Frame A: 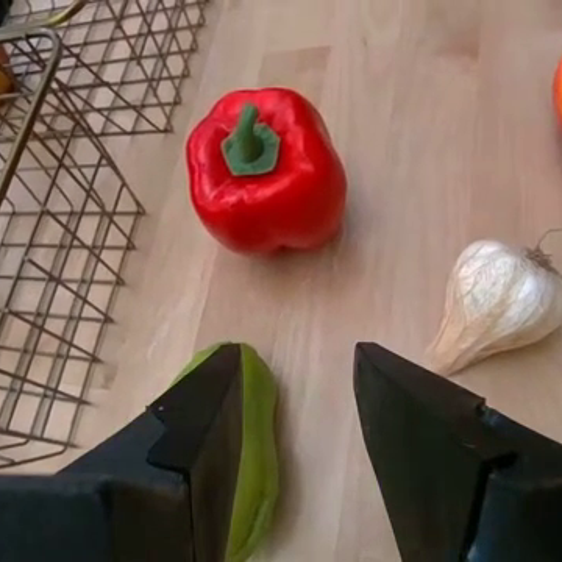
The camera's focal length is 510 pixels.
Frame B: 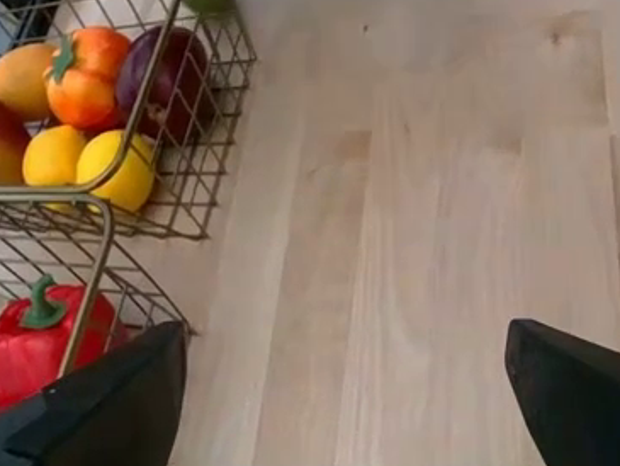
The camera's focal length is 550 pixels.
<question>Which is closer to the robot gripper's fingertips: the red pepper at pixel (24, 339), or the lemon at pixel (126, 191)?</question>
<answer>The red pepper</answer>
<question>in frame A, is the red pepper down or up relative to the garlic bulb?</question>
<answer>Up</answer>
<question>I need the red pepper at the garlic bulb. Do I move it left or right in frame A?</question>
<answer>Right</answer>
